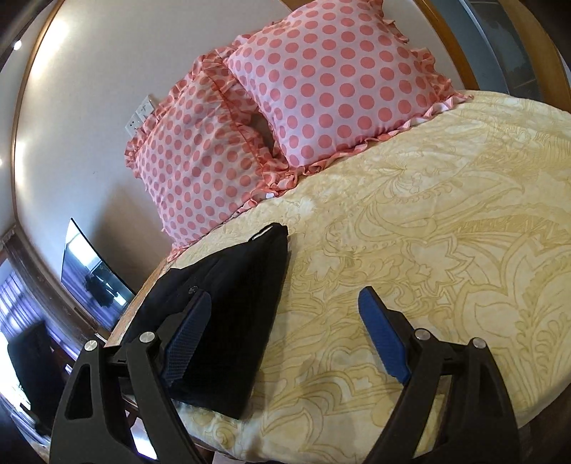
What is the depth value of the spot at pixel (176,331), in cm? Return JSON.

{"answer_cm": 7.6}

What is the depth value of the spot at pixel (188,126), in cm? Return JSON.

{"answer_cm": 50.6}

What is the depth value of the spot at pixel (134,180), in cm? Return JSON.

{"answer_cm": 72.7}

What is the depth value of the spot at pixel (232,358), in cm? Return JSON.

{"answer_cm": 13.8}

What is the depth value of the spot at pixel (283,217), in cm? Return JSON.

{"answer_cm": 35.2}

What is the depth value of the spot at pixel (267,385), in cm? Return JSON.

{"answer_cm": 12.6}

